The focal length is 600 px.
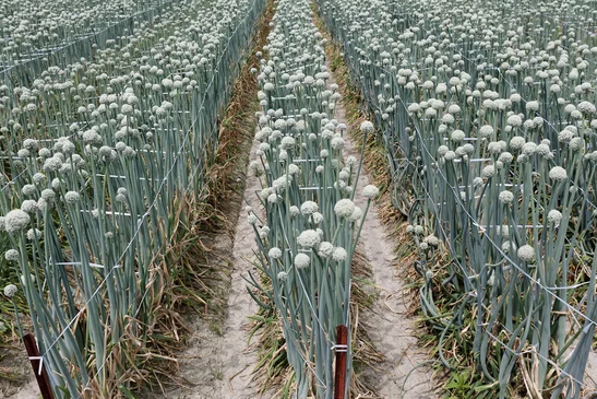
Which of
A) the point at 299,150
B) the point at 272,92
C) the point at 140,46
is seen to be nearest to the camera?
the point at 299,150

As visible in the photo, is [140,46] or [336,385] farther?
[140,46]

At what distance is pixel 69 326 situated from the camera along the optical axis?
3.10m

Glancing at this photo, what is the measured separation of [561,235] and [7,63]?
7.89 m

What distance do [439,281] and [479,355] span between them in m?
1.04

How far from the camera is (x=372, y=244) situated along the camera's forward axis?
567 centimetres

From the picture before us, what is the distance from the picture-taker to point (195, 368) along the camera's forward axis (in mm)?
4106

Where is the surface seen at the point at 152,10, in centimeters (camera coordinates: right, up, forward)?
(-334, 431, 1366)

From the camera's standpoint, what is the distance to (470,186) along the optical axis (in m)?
4.58

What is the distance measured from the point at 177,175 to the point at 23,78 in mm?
4306

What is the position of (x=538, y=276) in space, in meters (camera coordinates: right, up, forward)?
(1.32, -0.42, 3.32)

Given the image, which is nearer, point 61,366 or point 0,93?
point 61,366

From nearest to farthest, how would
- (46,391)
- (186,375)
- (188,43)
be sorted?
(46,391) < (186,375) < (188,43)

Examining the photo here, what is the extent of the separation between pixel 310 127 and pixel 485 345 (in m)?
2.76

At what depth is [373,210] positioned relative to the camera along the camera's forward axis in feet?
20.9

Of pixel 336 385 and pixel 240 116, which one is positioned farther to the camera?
pixel 240 116

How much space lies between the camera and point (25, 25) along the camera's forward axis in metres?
10.0

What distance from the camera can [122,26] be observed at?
12.1 metres

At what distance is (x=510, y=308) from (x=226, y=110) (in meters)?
5.91

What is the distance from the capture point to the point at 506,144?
4.02 metres

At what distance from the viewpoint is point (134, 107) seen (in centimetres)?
583

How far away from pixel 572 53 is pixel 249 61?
6.60 meters

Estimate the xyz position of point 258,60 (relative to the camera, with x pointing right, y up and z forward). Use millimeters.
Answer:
(-838, 2876, 12431)
